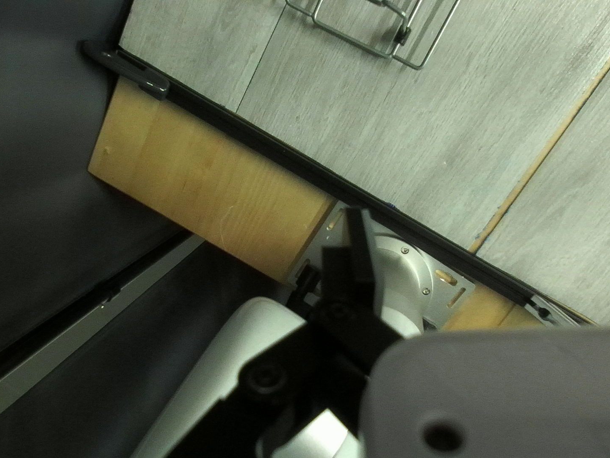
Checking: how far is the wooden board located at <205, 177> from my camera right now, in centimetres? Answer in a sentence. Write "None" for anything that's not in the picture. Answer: The photo places the wooden board located at <205, 177> at a depth of 55.5 cm.
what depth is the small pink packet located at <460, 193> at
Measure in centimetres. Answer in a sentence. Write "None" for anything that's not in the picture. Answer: None
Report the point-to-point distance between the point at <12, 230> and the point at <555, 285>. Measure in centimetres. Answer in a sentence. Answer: Measured point to point, the point at <12, 230> and the point at <555, 285> are 59.6 cm apart.
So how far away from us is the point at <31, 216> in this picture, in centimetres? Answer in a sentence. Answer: The estimated depth of the point at <31, 216> from the camera is 51.3 cm.
